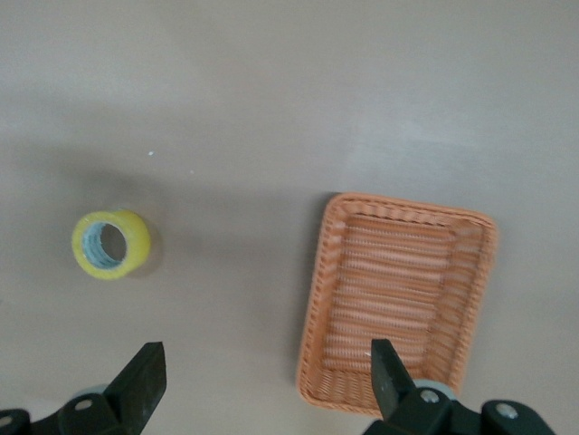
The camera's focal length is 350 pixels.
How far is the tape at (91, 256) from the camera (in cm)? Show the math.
Real size ≈ 11.7 cm
Opposite edges: (72, 247), (150, 243)
Size in the image = √((150 − 72)² + (247 − 243)²) = 78 px
Distance from the camera = focal length × real size ÷ size in the image = 350 × 11.7 ÷ 78 = 52.5 cm
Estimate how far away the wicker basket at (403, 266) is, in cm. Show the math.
Real size ≈ 24.1 cm
Opposite edges: (311, 295), (475, 322)
Size in the image = √((475 − 311)² + (322 − 295)²) = 166 px
Distance from the camera = focal length × real size ÷ size in the image = 350 × 24.1 ÷ 166 = 50.8 cm
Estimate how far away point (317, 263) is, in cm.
51.8
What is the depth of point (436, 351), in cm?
55.4
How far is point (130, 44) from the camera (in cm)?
52.9
